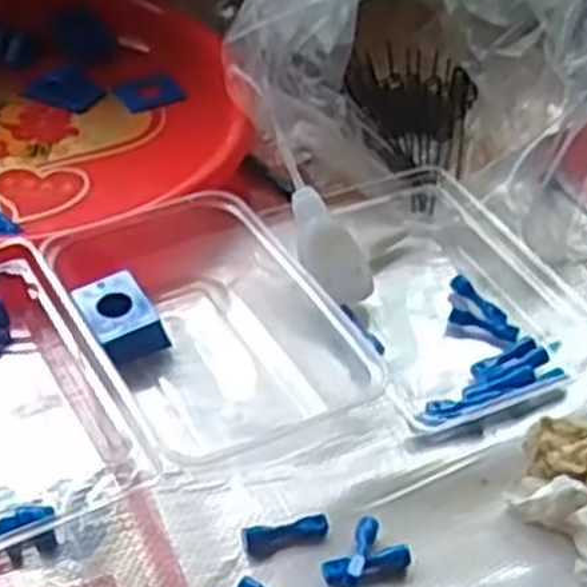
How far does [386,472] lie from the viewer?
462 mm

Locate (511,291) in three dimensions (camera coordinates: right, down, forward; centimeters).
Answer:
(11.6, 0.0, 55.3)

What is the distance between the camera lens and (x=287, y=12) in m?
0.632

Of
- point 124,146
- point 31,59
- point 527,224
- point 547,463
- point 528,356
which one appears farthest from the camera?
point 31,59

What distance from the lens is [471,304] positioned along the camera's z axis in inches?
21.70

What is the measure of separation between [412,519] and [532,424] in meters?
0.078

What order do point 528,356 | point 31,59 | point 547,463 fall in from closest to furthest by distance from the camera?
point 547,463 → point 528,356 → point 31,59

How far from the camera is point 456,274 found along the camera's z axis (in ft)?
1.863

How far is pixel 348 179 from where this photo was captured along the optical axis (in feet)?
2.036

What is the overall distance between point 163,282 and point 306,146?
0.137 m

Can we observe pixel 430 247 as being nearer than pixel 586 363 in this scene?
No

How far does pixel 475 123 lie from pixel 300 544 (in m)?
0.356

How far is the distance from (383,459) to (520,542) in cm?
7.1

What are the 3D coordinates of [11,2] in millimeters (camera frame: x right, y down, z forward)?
(-195, -199, 719)

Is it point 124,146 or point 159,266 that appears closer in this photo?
point 159,266

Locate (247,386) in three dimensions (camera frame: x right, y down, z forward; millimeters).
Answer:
(-23, 46, 499)

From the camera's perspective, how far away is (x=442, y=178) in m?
0.592

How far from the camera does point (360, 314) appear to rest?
0.545 metres

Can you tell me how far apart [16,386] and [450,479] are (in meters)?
0.208

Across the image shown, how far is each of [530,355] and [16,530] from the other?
0.261 meters

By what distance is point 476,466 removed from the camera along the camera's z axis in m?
0.464

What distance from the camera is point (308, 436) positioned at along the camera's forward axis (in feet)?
1.558
